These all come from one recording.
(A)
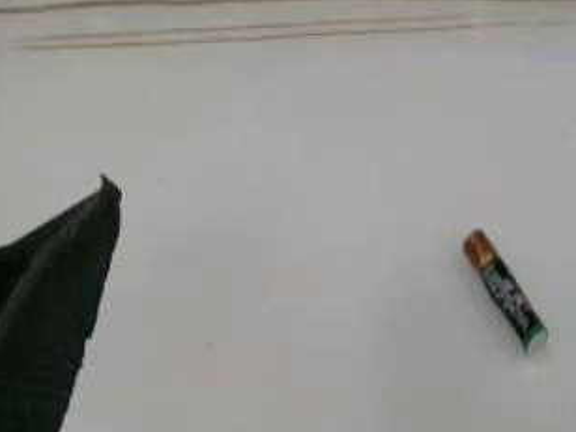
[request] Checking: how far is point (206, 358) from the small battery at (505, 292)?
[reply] approximately 117 millimetres
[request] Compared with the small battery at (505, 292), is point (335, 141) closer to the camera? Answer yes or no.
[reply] no
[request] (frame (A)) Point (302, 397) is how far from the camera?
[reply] approximately 223 millimetres
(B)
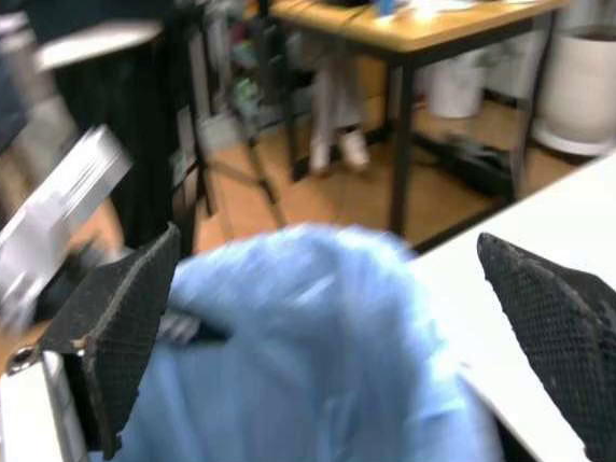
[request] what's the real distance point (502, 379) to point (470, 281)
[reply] approximately 84 millimetres
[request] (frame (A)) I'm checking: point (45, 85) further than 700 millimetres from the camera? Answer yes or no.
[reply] no
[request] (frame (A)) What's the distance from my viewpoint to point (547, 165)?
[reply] approximately 262 millimetres
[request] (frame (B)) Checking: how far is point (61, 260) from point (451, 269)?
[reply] approximately 345 millimetres
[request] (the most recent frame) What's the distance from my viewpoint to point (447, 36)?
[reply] approximately 1118 millimetres
